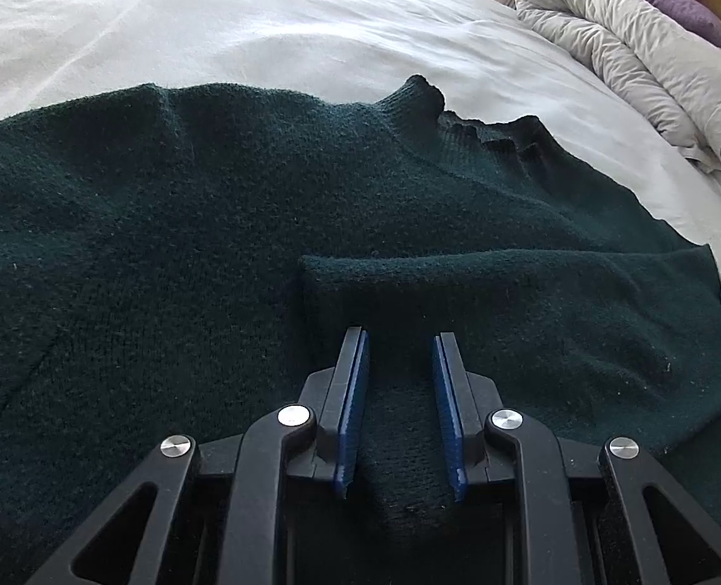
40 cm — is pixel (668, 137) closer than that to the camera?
no
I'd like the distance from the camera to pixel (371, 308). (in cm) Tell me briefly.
Pixel (371, 308) lies at roughly 13.0 cm from the camera.
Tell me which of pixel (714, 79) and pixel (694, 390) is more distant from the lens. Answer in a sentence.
Comparing pixel (714, 79) with pixel (694, 390), the object at greater depth is pixel (714, 79).
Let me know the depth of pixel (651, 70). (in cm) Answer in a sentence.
From the viewpoint of this photo, pixel (651, 70) is 68.1 cm away.
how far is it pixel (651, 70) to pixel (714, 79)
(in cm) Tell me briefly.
The distance from pixel (651, 70) to pixel (714, 79) is 20.7 cm.
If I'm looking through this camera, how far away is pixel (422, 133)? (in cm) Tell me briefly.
The photo places pixel (422, 133) at a depth of 20.8 cm.
